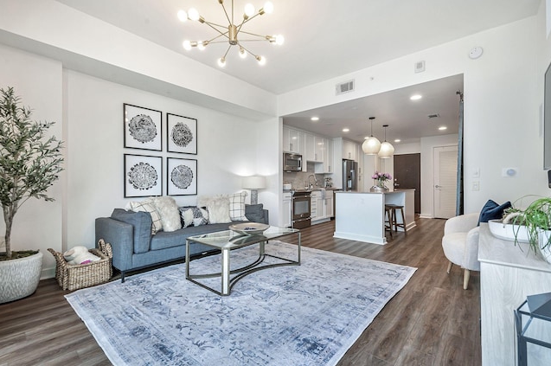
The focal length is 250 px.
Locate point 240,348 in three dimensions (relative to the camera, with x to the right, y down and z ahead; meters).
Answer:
(-0.23, 1.07, 1.65)

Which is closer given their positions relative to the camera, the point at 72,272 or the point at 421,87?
the point at 72,272

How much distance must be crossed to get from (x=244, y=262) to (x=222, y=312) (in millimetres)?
1258

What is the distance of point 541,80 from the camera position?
2559 mm

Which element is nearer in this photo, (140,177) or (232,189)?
(140,177)

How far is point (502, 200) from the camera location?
9.83 ft

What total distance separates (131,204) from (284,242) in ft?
8.23

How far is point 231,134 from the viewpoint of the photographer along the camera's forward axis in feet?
17.1

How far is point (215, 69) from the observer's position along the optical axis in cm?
412

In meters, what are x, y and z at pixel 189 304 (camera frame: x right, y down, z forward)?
(-0.75, 1.07, 2.24)

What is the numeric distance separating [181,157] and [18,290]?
255cm

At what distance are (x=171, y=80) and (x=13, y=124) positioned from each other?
5.84 ft

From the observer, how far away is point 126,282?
2716mm

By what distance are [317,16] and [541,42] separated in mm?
2290

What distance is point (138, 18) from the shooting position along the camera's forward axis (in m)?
2.86

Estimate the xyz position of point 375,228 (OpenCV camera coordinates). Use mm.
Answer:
(1799, 823, 4562)

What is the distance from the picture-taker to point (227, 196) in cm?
445

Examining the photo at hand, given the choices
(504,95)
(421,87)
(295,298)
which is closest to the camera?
(295,298)

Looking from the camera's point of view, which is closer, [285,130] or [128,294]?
[128,294]

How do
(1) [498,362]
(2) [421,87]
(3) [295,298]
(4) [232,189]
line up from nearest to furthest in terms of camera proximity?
(1) [498,362]
(3) [295,298]
(2) [421,87]
(4) [232,189]

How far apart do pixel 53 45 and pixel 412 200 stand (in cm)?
690

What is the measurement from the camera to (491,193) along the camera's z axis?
307cm

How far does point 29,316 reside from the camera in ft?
6.83
